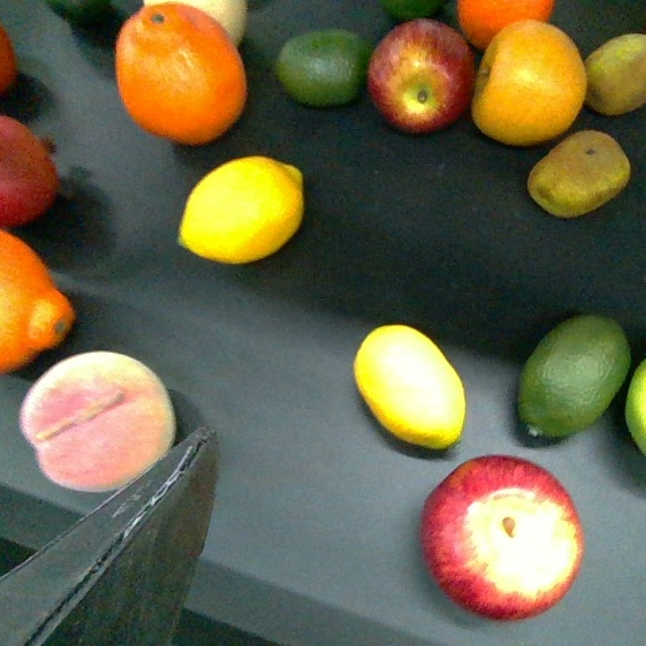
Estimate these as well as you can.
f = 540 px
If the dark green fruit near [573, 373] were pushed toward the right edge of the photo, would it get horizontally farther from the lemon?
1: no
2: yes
2: yes
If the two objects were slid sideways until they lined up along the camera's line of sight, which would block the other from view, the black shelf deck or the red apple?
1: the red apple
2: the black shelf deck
1: the red apple
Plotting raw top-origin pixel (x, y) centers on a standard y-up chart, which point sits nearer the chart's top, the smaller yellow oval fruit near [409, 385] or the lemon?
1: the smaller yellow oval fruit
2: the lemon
1: the smaller yellow oval fruit
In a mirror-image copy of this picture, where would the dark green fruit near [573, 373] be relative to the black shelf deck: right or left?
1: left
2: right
1: left
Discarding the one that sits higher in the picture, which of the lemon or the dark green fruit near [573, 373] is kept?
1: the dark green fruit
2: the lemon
1: the dark green fruit
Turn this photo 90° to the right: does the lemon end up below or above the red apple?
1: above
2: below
1: above
